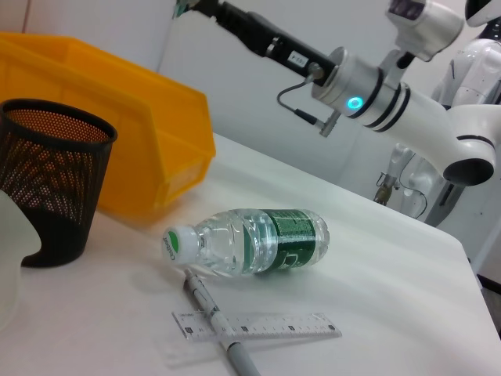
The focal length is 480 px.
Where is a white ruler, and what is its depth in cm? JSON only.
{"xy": [249, 325], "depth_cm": 36.6}
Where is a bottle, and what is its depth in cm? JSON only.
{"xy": [239, 242], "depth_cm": 41.7}
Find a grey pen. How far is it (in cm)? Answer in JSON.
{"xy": [239, 356], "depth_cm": 33.2}
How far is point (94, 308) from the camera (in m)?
0.34
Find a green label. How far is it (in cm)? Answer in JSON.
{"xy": [294, 226], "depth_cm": 46.0}
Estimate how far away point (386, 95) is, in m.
0.52
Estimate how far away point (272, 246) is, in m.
0.43
